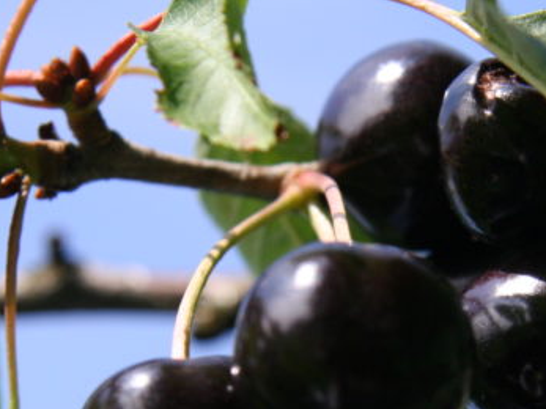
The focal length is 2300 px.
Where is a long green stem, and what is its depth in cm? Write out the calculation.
Location: (227, 243)
Endpoints: (172, 353), (304, 172)
Apparent span = √((304 − 172)² + (353 − 172)²) = 224 px
Real span ≈ 2.2 cm
Distance = focal length × real span ÷ apparent span = 2300 × 2.2 ÷ 224 = 22.6 cm
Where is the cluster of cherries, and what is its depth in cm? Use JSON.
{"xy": [406, 395], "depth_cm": 20.0}
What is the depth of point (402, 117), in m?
0.232
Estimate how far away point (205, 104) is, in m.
0.211
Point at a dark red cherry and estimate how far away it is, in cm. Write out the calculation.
Location: (353, 354)
Endpoints: (239, 320), (469, 389)
Apparent span = √((469 − 239)² + (389 − 320)²) = 240 px
Real span ≈ 2.1 cm
Distance = focal length × real span ÷ apparent span = 2300 × 2.1 ÷ 240 = 20.1 cm
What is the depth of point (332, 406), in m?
0.199
